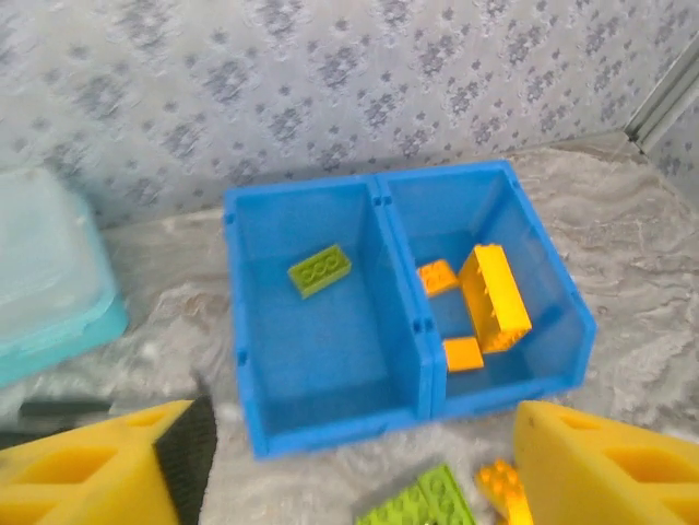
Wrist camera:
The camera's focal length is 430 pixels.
> If a laser dot intended for the green lego at (433, 502) fell on the lime-green studded plastic brick at (317, 272), would the dot be off to the left or right of where it should be?
left
> Which way would a fan aimed from the green lego at (433, 502) at the lime-green studded plastic brick at (317, 272) push the air, right or left as seen by the camera?
left
